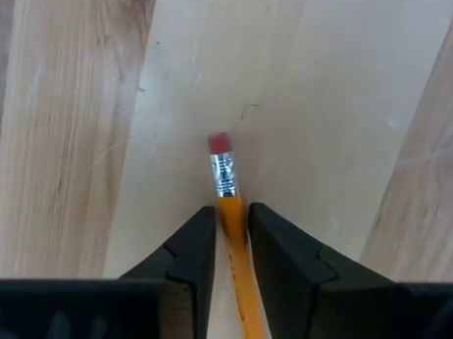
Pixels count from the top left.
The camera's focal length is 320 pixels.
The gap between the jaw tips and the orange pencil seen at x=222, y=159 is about 1 in.
